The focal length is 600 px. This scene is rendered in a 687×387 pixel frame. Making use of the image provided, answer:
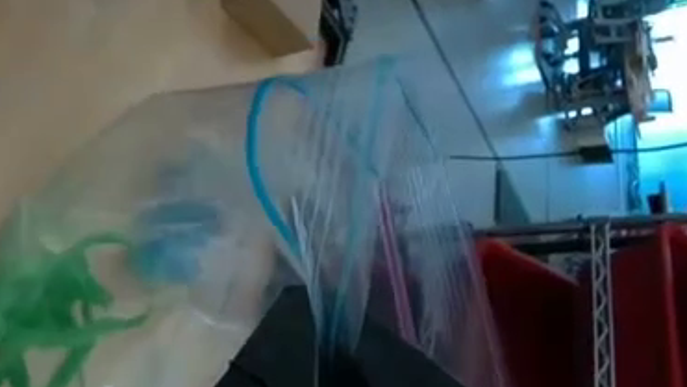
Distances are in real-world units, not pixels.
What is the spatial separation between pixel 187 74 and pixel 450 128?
3.389 metres

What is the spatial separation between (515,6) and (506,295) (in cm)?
446.9

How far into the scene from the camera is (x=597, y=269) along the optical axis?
1.292m

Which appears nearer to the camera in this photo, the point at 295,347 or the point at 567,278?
the point at 295,347

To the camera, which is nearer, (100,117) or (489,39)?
(100,117)

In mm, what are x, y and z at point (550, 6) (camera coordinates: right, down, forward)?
(1862, -1712, 5852)

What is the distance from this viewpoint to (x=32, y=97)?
399 mm

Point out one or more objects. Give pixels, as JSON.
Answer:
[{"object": "clear zip bag", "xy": [154, 287]}]

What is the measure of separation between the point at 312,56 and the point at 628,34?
539.4 cm

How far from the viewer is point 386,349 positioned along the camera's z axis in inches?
3.06

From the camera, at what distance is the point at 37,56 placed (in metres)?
0.408

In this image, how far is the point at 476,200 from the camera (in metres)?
4.072

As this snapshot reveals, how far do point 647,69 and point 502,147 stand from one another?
1.662 metres

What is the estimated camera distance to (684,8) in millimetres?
5454

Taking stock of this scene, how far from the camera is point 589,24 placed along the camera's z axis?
5.596 metres

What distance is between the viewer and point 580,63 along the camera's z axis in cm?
576.6

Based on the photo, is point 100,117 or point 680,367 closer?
point 100,117

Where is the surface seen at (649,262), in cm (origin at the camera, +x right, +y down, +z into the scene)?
(57.8, 13.3, 124.4)
